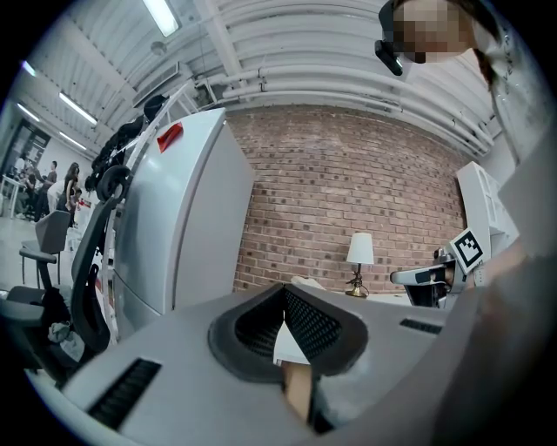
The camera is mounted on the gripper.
Depth estimate for the spot at [198, 169], please.
Answer:
The estimated depth of the spot at [198, 169] from the camera is 41.5 cm.
Estimate depth: the spot at [288, 238].
Answer:
In camera coordinates, the spot at [288, 238] has a depth of 88.6 cm.
Please report the distance between the lens and the spot at [218, 194].
Answer:
The spot at [218, 194] is at a depth of 56.4 cm.
